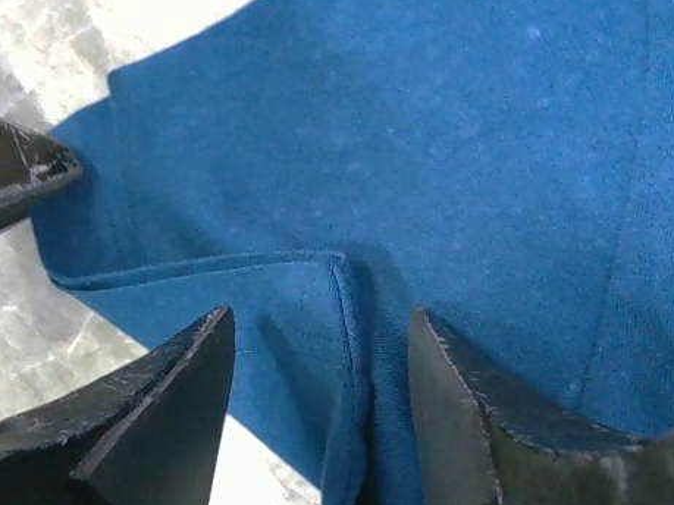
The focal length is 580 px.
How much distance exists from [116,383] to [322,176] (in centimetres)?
8.7

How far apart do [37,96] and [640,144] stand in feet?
0.65

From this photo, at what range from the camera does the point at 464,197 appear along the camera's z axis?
0.483ft

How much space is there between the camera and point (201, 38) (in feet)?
0.59

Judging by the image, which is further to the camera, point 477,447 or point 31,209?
point 31,209

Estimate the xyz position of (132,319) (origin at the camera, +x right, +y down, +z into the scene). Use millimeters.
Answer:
(-63, 21, 179)

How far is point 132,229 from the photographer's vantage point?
0.19 metres

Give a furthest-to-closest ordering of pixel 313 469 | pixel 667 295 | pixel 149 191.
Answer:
pixel 149 191 > pixel 313 469 > pixel 667 295

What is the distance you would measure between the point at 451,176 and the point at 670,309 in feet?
0.19

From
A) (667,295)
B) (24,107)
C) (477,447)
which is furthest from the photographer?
(24,107)

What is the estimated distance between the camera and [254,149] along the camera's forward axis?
0.17 m

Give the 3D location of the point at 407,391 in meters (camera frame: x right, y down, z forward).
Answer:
(0.018, 0.036, 0.149)

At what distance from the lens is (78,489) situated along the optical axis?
62 mm

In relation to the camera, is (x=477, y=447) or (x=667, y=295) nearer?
(x=477, y=447)

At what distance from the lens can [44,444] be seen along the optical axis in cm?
6.4

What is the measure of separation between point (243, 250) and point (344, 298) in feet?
0.12

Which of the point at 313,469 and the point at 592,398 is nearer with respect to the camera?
the point at 592,398

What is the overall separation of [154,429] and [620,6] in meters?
0.13

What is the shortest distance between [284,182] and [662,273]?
100 mm

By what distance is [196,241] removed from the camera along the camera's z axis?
176 mm

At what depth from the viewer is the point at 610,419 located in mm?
132

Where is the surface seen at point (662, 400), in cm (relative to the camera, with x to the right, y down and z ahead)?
(7.3, 3.3, 12.8)

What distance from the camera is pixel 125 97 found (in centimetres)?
19.1
